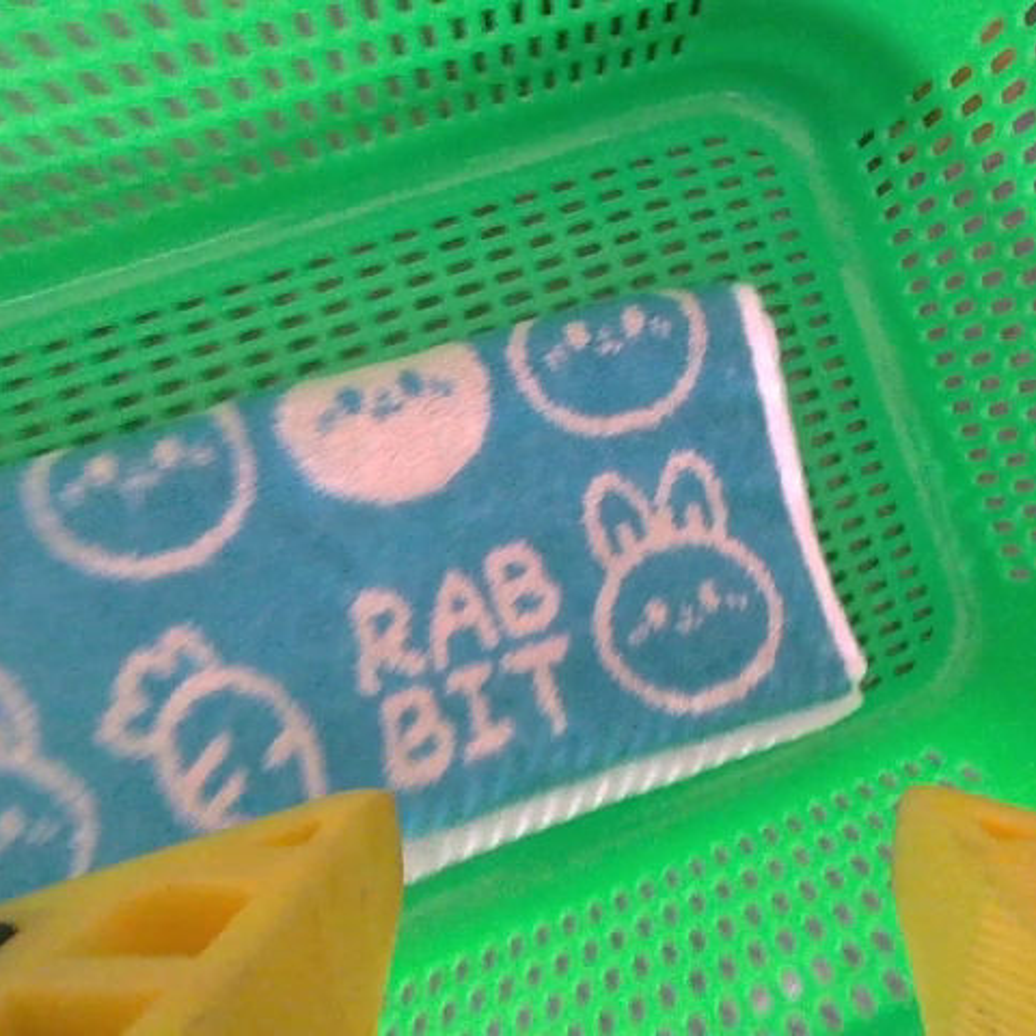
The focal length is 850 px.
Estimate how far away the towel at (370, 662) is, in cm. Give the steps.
Real size: about 12.5 cm
Edge pixels: (295, 387), (427, 871)
Size in the image = sqrt((427 - 295)^2 + (871 - 387)^2) = 502 px
Distance = focal length * real size / size in the image = 850 * 12.5 / 502 = 21.2 cm
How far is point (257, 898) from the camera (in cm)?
6.8
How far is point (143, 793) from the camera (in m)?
0.200
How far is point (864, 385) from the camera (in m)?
0.246
